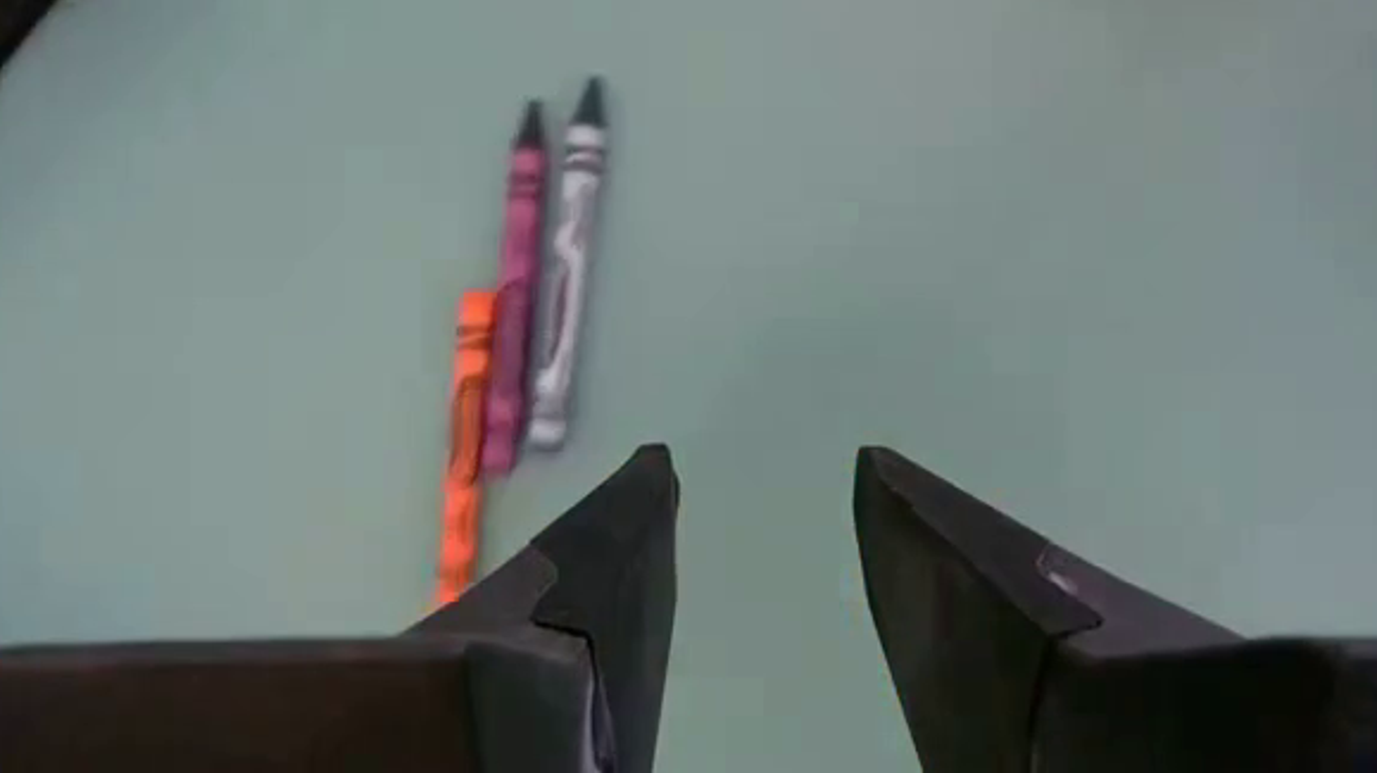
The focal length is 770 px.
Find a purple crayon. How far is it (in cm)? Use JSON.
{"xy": [526, 167], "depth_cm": 18.9}
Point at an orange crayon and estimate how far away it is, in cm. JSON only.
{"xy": [479, 300], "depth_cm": 19.1}
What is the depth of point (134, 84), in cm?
19.4
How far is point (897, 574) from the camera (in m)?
0.088
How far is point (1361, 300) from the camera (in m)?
0.184
